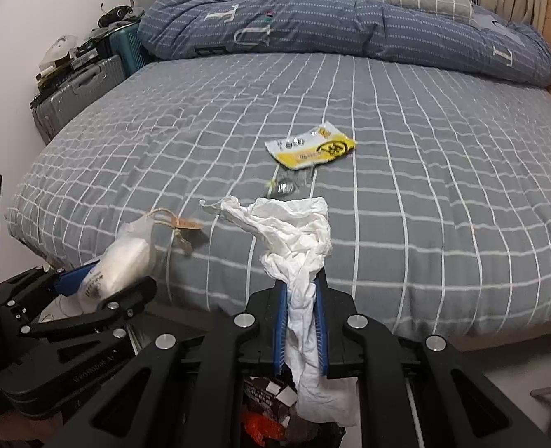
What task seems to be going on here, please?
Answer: Clearing rubbish off a bed
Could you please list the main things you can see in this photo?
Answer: Bed, bedding, wrappers, crumpled white item, grippers, suitcase
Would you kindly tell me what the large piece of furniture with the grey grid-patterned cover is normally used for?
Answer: It is normally used for sleeping or resting on.
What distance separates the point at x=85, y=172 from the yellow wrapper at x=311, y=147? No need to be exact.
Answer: 41 centimeters.
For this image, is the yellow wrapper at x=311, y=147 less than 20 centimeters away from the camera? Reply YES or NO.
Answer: NO.
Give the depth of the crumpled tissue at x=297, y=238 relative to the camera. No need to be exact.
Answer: 13 centimeters.
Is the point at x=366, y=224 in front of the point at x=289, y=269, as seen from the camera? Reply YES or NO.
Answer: NO.
